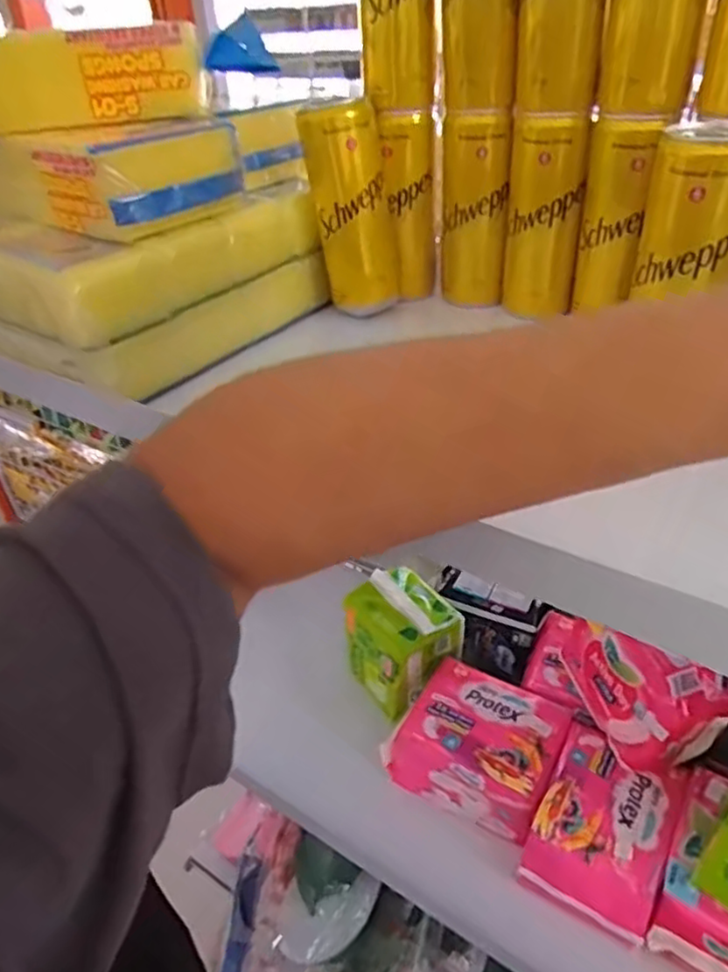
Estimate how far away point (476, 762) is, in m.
0.558
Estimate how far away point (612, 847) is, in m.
0.495
